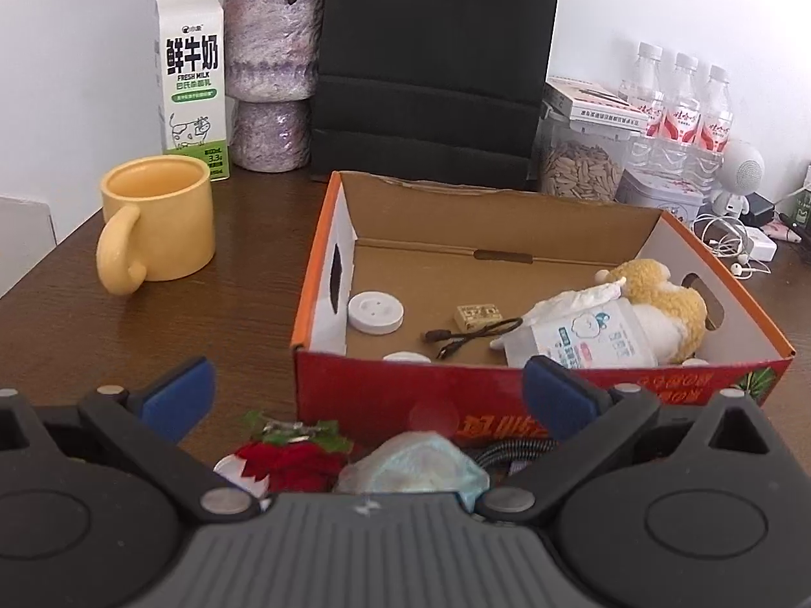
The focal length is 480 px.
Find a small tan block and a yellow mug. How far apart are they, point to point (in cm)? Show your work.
Small tan block: pixel (477, 315), depth ≈ 34.9 cm
Yellow mug: pixel (158, 221), depth ≈ 34.4 cm
Offset across the image ≈ 25.0 cm
Depth offset = 34.9 - 34.4 = 0.5 cm
Straight-line distance = √(offset across the image² + depth offset²) = √(25.0² + 0.5²) = 25.0 cm
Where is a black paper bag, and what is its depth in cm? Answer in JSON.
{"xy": [435, 55], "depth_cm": 49.9}
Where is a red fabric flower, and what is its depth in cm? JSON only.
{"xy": [294, 463], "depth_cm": 19.8}
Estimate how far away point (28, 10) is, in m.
0.61
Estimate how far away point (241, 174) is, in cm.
57.9
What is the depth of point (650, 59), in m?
0.53
